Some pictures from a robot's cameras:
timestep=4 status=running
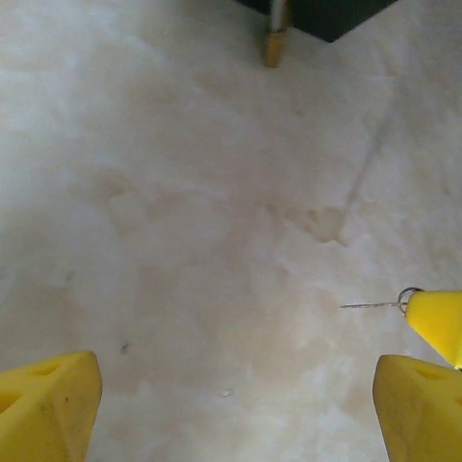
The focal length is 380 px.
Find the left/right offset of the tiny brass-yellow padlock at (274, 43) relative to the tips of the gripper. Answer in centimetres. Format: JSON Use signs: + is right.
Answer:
{"right_cm": 2.1}
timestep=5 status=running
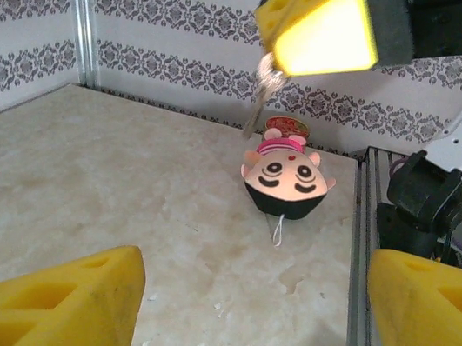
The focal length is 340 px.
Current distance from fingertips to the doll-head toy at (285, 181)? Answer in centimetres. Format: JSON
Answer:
{"estimate_cm": 38.9}
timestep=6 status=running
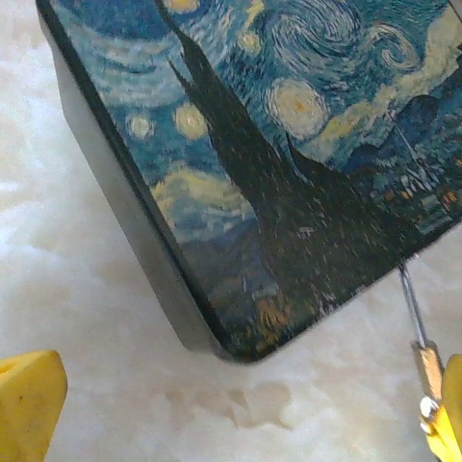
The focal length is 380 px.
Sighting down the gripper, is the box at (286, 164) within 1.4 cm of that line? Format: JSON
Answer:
{"estimate": false}
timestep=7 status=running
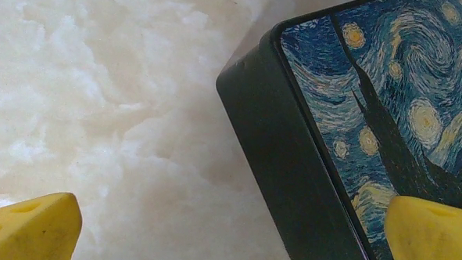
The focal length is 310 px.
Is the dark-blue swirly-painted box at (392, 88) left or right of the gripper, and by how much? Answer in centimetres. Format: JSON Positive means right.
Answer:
{"right_cm": 9.8}
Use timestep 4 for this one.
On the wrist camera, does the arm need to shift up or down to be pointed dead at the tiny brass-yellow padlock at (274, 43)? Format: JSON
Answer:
{"estimate": "up"}
